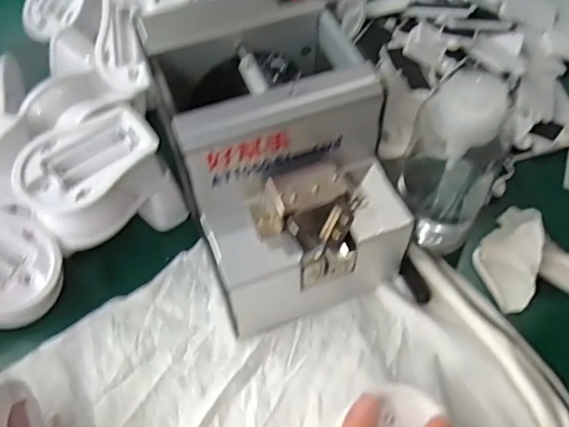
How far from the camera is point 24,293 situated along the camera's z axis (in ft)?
1.155

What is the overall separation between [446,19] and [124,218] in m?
0.337

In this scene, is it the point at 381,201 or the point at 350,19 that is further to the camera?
the point at 350,19

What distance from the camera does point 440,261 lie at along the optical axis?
15.37 inches

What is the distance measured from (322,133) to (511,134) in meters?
0.211

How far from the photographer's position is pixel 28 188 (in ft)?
1.124

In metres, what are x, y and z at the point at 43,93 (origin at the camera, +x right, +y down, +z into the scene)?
(-0.193, -0.096, 0.436)

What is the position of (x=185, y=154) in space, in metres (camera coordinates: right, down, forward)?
(-0.054, -0.032, 0.298)

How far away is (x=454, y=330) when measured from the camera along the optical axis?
377 millimetres

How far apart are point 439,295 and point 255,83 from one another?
196 millimetres

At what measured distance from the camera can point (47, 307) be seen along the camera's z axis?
393 mm

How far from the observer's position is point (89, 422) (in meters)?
0.357

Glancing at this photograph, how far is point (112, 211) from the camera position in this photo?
37.4 centimetres

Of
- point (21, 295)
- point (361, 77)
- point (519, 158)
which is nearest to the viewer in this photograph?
point (361, 77)

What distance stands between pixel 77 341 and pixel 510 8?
1.570 ft

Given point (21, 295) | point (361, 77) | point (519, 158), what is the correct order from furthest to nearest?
point (519, 158) → point (21, 295) → point (361, 77)

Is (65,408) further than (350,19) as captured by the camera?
No

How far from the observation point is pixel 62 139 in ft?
1.190

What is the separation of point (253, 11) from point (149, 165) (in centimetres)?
12.4

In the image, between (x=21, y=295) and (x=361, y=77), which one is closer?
(x=361, y=77)

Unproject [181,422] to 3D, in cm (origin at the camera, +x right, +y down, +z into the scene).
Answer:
(-6.6, 13.3, 35.3)

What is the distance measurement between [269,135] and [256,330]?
0.145m

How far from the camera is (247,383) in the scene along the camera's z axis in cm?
36.3
